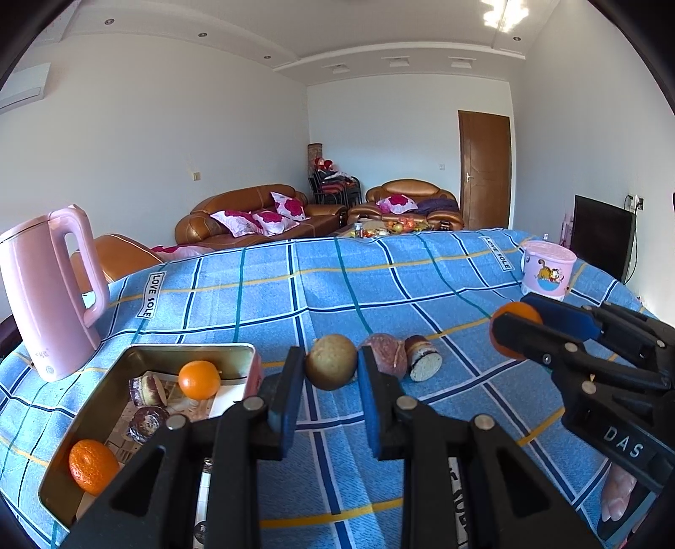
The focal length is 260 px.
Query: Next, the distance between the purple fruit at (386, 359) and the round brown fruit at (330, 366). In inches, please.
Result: About 3.7 inches.
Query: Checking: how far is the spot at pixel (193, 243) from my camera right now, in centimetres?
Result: About 207.9 centimetres.
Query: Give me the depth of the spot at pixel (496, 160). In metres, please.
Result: About 3.116 metres.
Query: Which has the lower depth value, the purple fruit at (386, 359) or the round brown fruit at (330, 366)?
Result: The round brown fruit.
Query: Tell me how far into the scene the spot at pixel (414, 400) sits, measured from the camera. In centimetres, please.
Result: About 7.8 centimetres.
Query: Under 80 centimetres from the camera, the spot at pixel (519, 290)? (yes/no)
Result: Yes.
